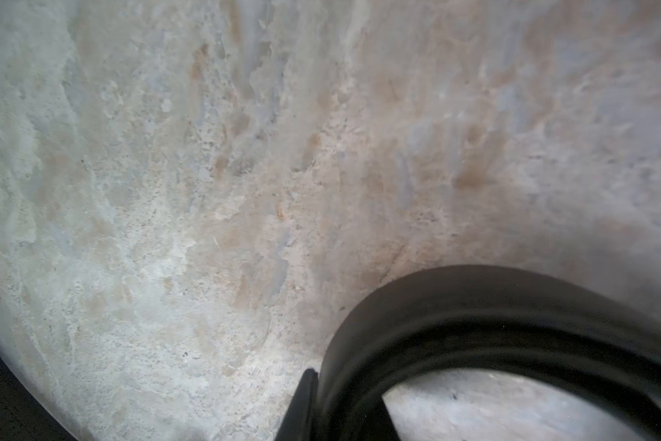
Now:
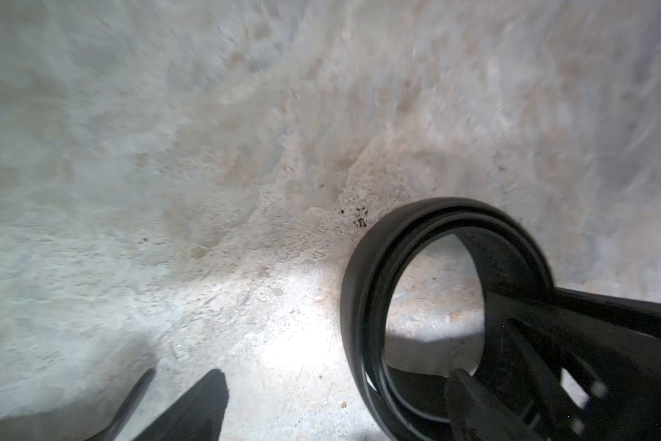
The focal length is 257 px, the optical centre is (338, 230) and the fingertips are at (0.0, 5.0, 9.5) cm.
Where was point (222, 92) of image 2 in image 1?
[215, 207]
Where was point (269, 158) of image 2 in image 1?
[274, 276]
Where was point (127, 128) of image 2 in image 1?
[153, 255]
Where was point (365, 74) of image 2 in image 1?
[387, 139]
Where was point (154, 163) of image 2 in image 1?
[177, 286]
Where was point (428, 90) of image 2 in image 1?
[524, 135]
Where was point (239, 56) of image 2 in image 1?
[223, 161]
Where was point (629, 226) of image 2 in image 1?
out of view
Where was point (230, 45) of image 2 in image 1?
[212, 151]
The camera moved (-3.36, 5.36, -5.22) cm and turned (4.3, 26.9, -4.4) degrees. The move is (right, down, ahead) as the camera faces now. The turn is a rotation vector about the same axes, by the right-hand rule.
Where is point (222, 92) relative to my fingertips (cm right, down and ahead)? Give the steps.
Same point in image 1: (215, 207)
Lens distortion: small
Without the rotation = (215, 207) rotated by (-4.3, -26.9, 4.4) degrees = (9, 201)
Shift in x = 9 - 222 = -213 px
Pixels from centre = 9 - 338 = -329 px
Depth = (focal length · move right - pixels from centre · move ahead) / shift = (257 · (-3.36) - (-329) · (-5.22)) / (-213) = (-863.52 - 1717.38) / (-213) = -2580.9 / (-213) = 12.1 cm
Right of the camera ≈ -5.5 cm
Down from the camera ≈ -6.1 cm
From the fingertips = (right, down, depth) - fingertips = (-5.5, -6.1, 12.1) - (0.0, 5.0, 9.5) = (-5.5, -11.1, 2.6) cm
Between the fingers? no
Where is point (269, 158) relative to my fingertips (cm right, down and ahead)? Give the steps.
Same point in image 1: (274, 276)
Lens distortion: small
Without the rotation = (274, 276) rotated by (-4.3, -26.9, 4.4) degrees = (106, 301)
Shift in x = 106 - 269 = -163 px
Pixels from centre = 106 - 338 = -232 px
Depth = (focal length · move right - pixels from centre · move ahead) / shift = (257 · (-3.36) - (-232) · (-5.22)) / (-163) = (-863.52 - 1211.04) / (-163) = -2074.56 / (-163) = 12.7 cm
Right of the camera ≈ -3.4 cm
Down from the camera ≈ -3.3 cm
From the fingertips = (right, down, depth) - fingertips = (-3.4, -3.3, 12.7) - (0.0, 5.0, 9.5) = (-3.4, -8.3, 3.2) cm
Between the fingers? no
